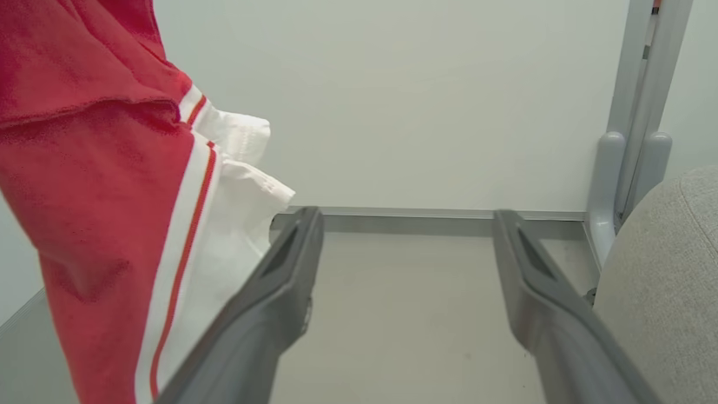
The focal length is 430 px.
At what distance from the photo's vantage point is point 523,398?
525 mm

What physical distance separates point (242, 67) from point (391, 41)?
24.4 centimetres

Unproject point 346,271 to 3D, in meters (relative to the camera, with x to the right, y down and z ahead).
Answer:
(-0.019, 0.123, 0.765)

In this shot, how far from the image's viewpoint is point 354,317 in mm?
675

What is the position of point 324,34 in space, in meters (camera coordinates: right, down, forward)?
(-0.050, -0.247, 0.623)

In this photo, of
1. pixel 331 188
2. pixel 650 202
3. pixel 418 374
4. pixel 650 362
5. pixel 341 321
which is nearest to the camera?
pixel 650 362

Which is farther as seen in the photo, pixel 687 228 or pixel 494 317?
pixel 494 317

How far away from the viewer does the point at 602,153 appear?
61.1 cm

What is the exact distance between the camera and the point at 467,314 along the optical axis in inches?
25.38

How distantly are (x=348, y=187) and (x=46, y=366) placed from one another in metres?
0.557

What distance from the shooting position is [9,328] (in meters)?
0.667

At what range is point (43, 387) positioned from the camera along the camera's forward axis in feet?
2.180

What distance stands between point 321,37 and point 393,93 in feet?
0.442

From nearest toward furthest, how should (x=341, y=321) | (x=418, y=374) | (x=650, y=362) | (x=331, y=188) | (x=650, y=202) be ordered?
(x=650, y=362) < (x=650, y=202) < (x=418, y=374) < (x=341, y=321) < (x=331, y=188)

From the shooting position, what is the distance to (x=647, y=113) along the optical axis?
1.874 feet

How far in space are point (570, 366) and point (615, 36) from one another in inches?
23.94

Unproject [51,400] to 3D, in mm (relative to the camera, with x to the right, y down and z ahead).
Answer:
(-444, 287, 645)

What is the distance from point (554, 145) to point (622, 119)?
101 mm

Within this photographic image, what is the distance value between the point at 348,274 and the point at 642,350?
50.1 cm

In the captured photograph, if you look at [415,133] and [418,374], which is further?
[415,133]

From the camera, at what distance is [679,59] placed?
52.1cm

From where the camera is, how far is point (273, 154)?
0.765 meters
